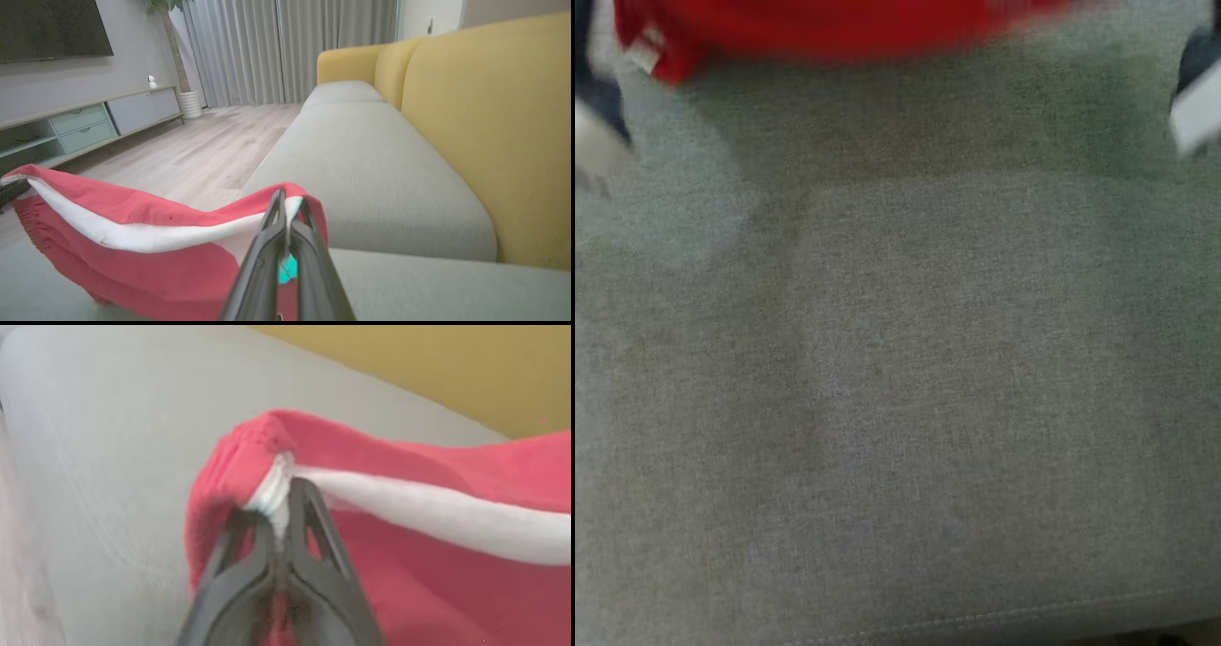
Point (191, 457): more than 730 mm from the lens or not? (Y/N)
N
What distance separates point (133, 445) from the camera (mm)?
The picture puts point (133, 445) at a depth of 590 mm.
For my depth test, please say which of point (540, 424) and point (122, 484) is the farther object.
Between point (122, 484) and point (540, 424), the one that lies farther from the camera is point (540, 424).
